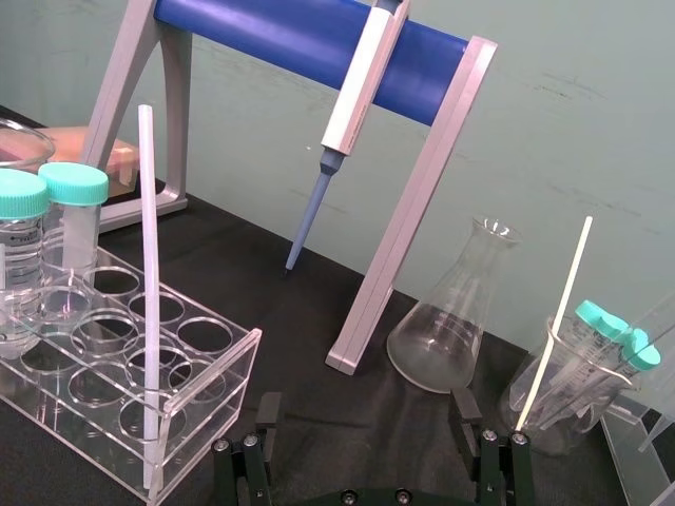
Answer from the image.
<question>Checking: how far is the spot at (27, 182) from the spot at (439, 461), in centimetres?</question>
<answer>31.0 centimeters</answer>
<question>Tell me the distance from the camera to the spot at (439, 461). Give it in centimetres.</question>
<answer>30.0 centimeters</answer>
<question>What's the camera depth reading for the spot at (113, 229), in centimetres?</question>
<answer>42.9 centimeters</answer>
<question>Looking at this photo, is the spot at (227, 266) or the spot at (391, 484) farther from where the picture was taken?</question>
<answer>the spot at (227, 266)</answer>
